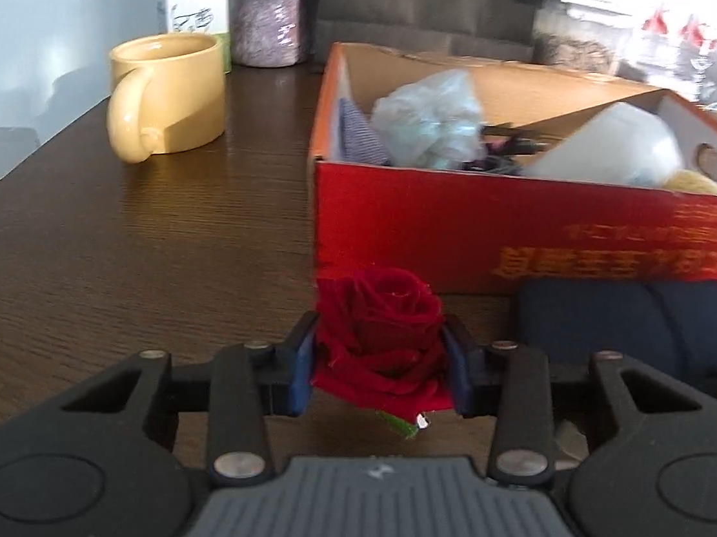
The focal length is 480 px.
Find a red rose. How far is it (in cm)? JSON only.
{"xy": [379, 341], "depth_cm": 13.0}
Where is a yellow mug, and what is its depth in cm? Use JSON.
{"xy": [168, 79], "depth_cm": 31.4}
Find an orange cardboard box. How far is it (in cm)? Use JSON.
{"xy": [466, 231], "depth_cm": 21.4}
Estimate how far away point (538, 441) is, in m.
0.06
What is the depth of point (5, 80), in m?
0.67
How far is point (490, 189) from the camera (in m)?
0.20
